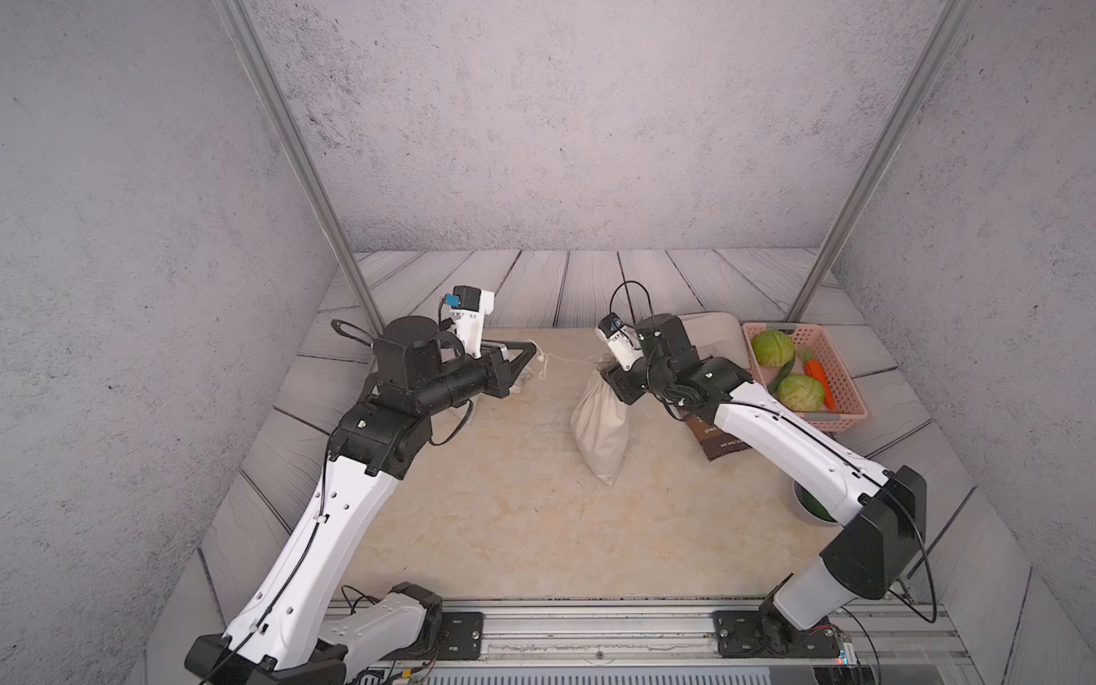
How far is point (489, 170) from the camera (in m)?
0.934
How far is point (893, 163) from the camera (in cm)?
87.8
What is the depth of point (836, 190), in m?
0.966
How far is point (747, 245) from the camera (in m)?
1.076
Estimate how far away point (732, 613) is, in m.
0.761
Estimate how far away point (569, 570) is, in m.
0.822
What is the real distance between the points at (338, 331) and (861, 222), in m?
1.092
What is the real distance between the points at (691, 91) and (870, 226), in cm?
50.0
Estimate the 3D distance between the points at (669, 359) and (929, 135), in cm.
69.5
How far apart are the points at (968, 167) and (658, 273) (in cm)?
59.8
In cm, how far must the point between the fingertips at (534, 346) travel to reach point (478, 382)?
11.6
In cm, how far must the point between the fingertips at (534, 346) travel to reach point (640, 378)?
17.7
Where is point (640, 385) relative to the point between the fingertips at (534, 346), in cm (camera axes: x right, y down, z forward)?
16.5, 6.0, 5.2
